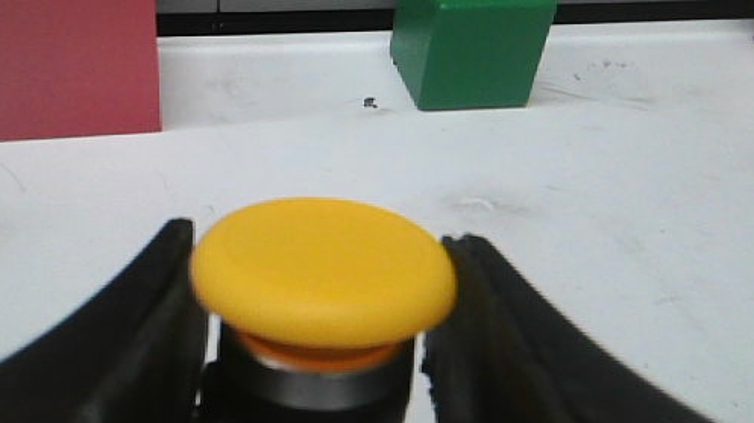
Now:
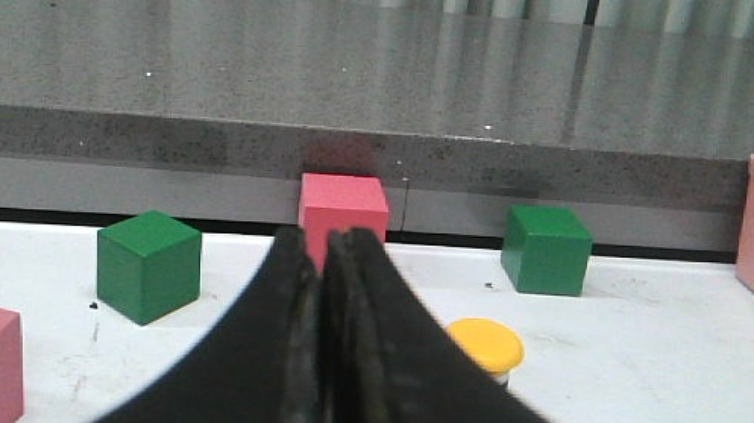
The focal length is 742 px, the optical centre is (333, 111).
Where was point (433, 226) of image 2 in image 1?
[271, 0]
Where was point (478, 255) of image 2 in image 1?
[352, 44]
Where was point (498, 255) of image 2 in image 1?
[386, 41]
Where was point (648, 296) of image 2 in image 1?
[634, 91]
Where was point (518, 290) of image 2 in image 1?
[420, 106]
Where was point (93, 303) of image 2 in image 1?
out of view
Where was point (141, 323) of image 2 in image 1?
out of view
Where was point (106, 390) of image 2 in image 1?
out of view
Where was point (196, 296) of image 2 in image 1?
out of view
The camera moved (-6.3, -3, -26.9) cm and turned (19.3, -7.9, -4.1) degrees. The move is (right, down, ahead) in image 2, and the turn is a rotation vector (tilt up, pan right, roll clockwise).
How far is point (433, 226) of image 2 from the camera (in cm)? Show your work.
Match in image 1: (271, 0)
Lens distortion: small
Corrected for the turn = (271, 0) rotated by (-19.3, 7.9, 4.1) degrees = (373, 252)
Disparity in x = 373 - 433 = -60 px
Pixels from centre = 373 - 333 = 40 px
Depth = (focal length * move right - pixels from centre * move ahead) / disparity = (742 * (-6.3) - 40 * (-26.9)) / (-60) = (-4674.6 - (-1076)) / (-60) = -3598.6 / (-60) = 60.0 cm
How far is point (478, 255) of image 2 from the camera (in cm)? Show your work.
Match in image 1: (352, 44)
Lens distortion: small
Corrected for the turn = (352, 44) rotated by (-19.3, 7.9, 4.1) degrees = (454, 304)
Disparity in y = 304 - 255 = 49 px
Pixels from centre = 304 - 111 = 193 px
Depth = (focal length * move down - pixels from centre * move ahead) / disparity = (742 * (-3) - 193 * (-26.9)) / 49 = (-2226 - (-5191.7)) / 49 = 2965.7 / 49 = 60.5 cm
